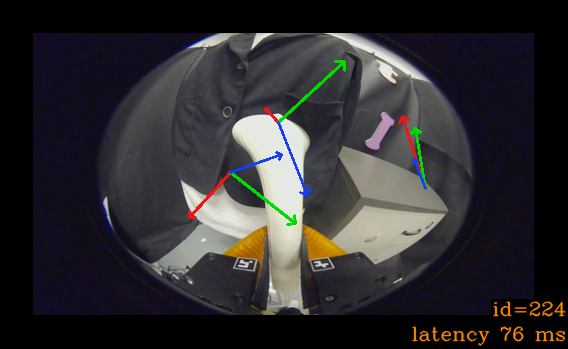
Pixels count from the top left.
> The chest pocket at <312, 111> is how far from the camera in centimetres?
16.6 centimetres.
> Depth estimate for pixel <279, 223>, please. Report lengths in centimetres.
11.1 centimetres.
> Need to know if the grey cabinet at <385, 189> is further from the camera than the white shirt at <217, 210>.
No.
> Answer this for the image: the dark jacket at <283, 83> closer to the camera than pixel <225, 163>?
Yes.
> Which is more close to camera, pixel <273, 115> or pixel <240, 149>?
Pixel <273, 115>.
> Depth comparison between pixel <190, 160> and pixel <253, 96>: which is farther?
Pixel <190, 160>.
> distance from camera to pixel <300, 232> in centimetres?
11.0 centimetres.
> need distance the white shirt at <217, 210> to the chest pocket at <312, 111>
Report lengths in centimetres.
33.2 centimetres.
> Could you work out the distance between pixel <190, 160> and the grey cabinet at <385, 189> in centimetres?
38.6 centimetres.
